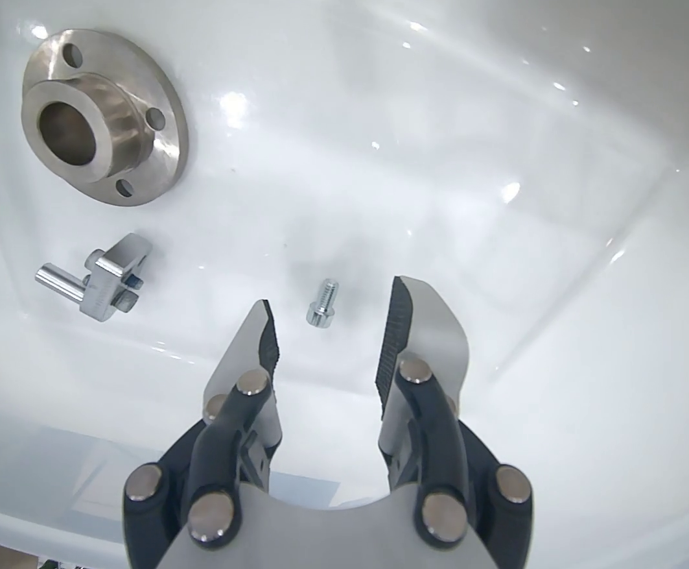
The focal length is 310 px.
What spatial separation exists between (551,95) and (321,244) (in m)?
0.10

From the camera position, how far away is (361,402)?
8.25 inches

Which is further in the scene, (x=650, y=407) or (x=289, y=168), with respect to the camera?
(x=650, y=407)

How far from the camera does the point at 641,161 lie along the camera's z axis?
0.12 m

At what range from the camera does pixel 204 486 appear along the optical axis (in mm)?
61

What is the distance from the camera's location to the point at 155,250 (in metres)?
0.15

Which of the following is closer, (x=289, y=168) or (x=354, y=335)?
(x=289, y=168)

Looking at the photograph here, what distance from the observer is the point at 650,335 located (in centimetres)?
16.7

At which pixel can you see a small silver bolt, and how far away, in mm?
(322, 303), 152 mm

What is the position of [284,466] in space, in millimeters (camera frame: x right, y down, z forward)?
(-50, 153, 259)

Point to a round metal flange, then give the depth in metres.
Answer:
(104,134), 0.093 metres

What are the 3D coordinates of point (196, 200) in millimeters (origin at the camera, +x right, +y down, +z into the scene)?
(-63, -35, 132)

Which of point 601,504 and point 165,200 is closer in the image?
point 165,200

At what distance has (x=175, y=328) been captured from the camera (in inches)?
6.90

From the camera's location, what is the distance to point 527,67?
0.10 meters

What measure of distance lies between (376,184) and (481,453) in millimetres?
99

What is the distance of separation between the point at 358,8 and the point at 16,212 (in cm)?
16.8

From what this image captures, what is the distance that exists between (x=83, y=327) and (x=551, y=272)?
0.836 feet

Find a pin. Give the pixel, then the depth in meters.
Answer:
(102, 276), 0.124 meters

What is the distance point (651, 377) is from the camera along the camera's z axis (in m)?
0.19
